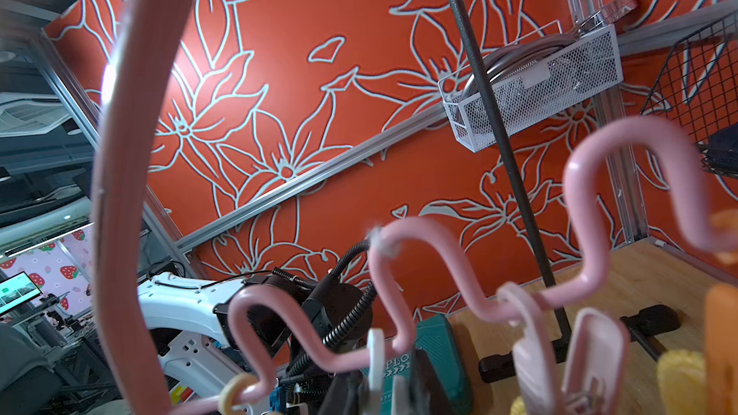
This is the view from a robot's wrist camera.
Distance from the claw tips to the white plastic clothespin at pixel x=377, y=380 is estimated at 0.8 cm.
